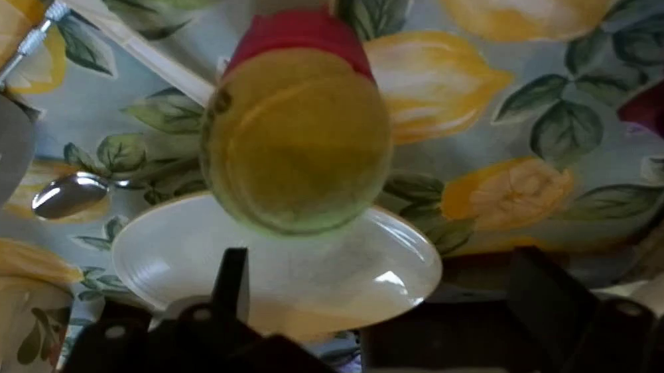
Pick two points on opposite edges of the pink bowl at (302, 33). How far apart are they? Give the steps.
True size ≈ 4.3 cm
Opposite edges: (240, 41), (361, 44)
Size in pixels = √((361 - 240)² + (44 - 41)²) = 121 px
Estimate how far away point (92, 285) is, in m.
0.422
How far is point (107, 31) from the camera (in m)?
0.189
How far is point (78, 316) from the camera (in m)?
0.470
